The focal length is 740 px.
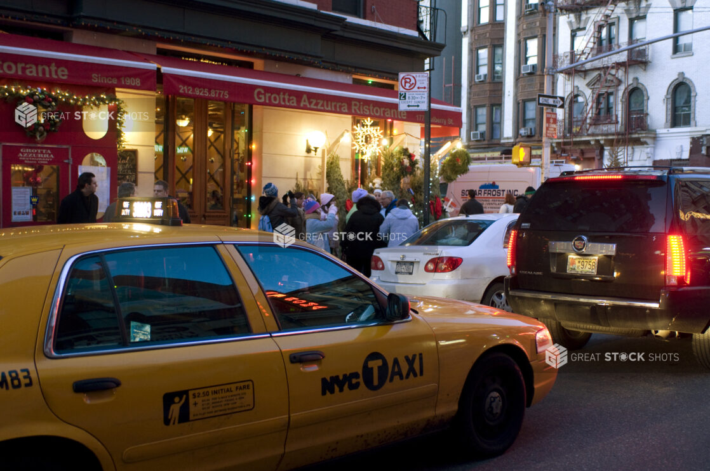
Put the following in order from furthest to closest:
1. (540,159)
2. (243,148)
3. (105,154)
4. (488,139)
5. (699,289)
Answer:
1. (488,139)
2. (540,159)
3. (243,148)
4. (105,154)
5. (699,289)

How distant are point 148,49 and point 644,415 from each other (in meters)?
10.6

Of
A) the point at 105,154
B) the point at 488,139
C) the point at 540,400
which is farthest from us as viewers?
the point at 488,139

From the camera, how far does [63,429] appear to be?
2984mm

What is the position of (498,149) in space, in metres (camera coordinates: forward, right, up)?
(42.62, 8.30, 4.99)

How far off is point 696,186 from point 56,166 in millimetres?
9341

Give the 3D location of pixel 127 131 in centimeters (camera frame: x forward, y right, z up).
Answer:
(1295, -400, 184)

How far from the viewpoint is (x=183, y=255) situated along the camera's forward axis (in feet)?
12.2

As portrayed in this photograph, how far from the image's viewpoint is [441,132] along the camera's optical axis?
55.8 feet

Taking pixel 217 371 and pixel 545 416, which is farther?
pixel 545 416

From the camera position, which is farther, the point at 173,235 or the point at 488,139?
the point at 488,139

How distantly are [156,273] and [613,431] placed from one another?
3692 mm

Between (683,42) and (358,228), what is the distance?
32109 mm

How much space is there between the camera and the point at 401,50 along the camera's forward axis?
17.5 meters

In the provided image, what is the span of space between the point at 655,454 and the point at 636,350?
12.0 ft

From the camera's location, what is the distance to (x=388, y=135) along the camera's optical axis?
694 inches

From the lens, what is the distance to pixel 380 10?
56.2 ft

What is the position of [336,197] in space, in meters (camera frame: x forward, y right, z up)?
(15.59, -0.38, 0.81)

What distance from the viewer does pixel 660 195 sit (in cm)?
670

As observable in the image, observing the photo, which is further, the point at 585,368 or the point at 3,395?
the point at 585,368

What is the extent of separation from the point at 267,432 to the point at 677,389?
4572 mm

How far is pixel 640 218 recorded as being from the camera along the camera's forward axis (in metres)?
6.73

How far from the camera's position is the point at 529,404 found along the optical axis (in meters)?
5.23
